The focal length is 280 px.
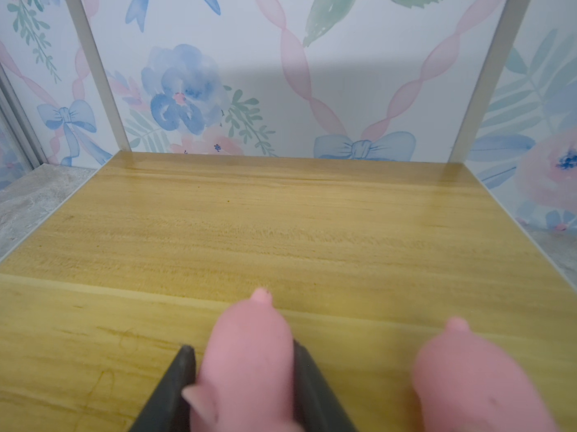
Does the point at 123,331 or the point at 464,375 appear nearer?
the point at 464,375

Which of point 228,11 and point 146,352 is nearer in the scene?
point 146,352

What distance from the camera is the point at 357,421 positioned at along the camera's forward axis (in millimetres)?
100

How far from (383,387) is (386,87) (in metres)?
0.375

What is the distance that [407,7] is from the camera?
34.4cm

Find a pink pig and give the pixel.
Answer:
(249,342)

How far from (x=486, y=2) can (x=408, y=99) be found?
0.112 meters

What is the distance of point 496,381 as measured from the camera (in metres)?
0.089

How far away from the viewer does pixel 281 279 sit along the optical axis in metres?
0.141

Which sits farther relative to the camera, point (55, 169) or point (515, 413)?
point (55, 169)

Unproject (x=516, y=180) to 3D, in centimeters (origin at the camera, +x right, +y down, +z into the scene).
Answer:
(31.3, -4.8, 44.6)

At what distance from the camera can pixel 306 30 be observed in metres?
0.366

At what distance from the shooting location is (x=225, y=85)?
1.372 feet

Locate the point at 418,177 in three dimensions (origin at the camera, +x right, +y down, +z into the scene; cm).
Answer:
(9.1, -2.7, 21.8)

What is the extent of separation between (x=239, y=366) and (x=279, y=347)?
0.014 meters

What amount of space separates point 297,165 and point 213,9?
0.291 meters

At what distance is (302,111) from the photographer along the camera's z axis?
42.7 centimetres

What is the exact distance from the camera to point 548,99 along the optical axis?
385 millimetres
